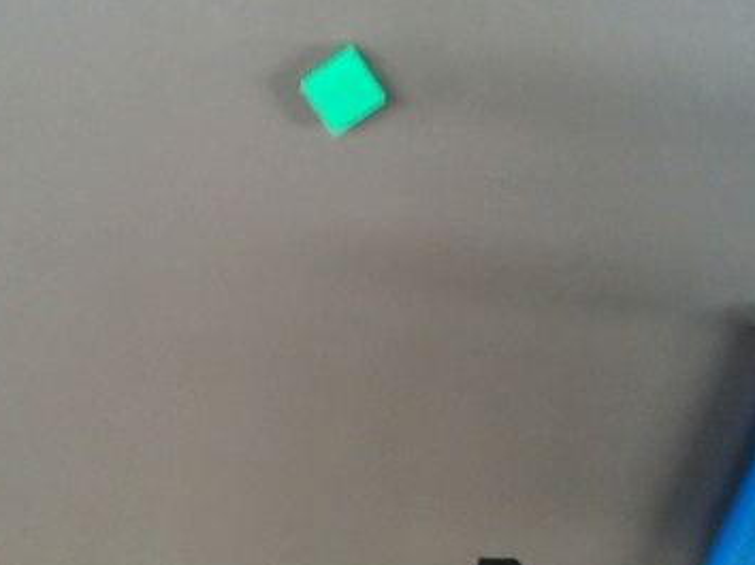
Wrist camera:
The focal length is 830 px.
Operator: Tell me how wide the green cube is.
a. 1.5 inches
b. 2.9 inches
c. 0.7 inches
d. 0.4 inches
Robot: a. 1.5 inches
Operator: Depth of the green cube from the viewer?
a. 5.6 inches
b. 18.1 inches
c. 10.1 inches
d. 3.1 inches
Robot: b. 18.1 inches
